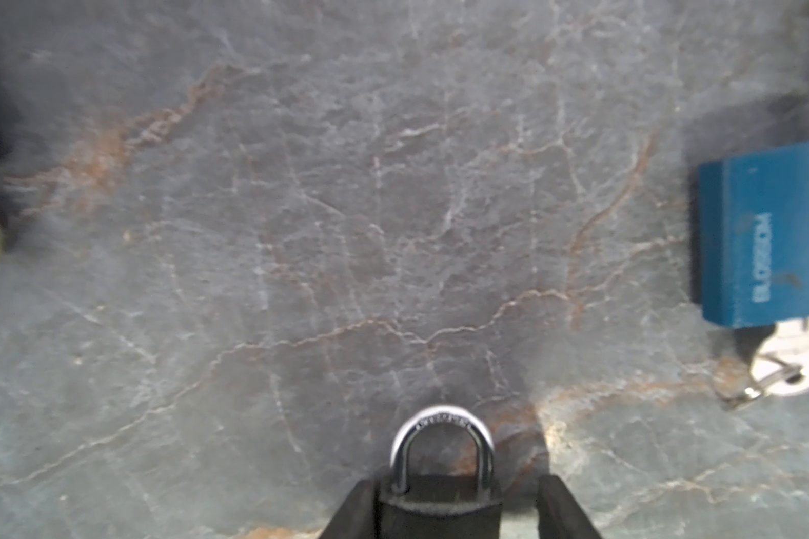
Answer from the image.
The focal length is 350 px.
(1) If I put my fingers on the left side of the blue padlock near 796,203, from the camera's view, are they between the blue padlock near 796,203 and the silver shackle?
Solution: yes
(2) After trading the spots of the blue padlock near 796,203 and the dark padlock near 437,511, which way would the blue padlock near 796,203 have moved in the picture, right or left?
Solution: left
